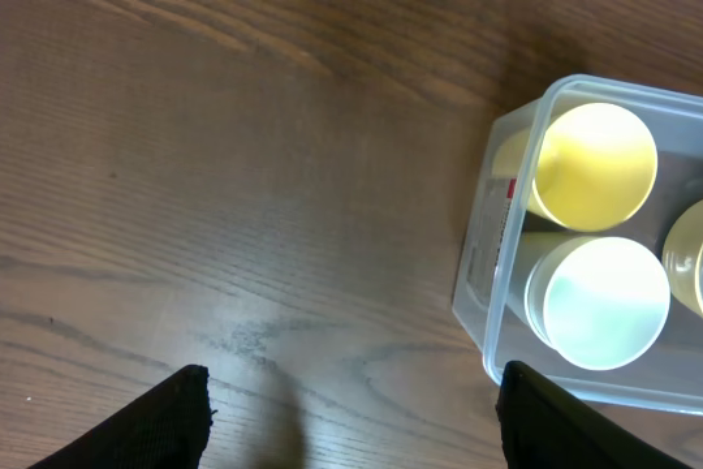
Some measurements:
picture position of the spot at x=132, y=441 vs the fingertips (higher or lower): lower
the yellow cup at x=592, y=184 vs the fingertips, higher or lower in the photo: higher
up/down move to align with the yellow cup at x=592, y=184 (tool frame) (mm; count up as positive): -23
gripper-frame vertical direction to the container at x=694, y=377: down
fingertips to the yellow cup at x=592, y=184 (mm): 264
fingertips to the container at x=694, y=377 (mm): 430
